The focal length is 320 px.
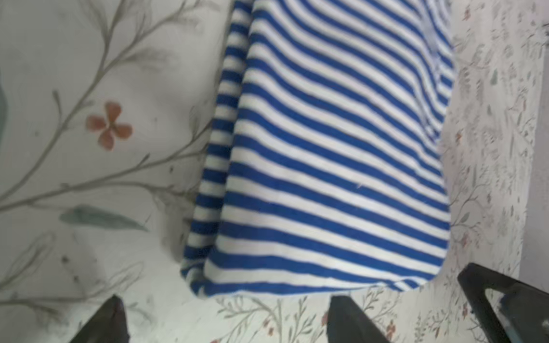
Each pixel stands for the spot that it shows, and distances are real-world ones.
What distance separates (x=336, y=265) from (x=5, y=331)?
0.380 ft

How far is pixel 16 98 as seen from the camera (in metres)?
0.079

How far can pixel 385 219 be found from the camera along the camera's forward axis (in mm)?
168

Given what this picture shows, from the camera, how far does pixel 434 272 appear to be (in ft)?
0.658

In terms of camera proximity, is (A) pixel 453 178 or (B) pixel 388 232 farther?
(A) pixel 453 178

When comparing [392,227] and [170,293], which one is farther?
[392,227]

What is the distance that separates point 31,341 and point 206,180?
68 mm

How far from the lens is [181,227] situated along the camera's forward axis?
120mm

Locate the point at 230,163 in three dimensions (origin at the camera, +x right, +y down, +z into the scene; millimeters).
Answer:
(-16, -3, 116)

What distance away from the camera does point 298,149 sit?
0.432 feet

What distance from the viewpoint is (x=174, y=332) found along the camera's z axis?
124 millimetres

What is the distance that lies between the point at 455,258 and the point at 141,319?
0.304m

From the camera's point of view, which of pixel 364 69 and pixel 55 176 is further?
pixel 364 69

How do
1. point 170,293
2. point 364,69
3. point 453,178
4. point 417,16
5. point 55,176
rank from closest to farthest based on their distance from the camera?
1. point 55,176
2. point 170,293
3. point 364,69
4. point 417,16
5. point 453,178

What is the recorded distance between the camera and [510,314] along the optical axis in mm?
190

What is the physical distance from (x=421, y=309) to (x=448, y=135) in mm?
135

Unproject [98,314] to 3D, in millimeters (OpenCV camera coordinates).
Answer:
(-46, 34, 84)

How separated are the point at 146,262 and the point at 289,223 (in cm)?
5.3

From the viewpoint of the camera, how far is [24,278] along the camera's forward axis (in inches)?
3.42

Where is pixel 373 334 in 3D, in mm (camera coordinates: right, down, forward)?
(22, 34, 83)

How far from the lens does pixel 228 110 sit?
0.123 metres

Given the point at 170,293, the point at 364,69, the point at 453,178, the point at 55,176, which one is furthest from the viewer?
the point at 453,178
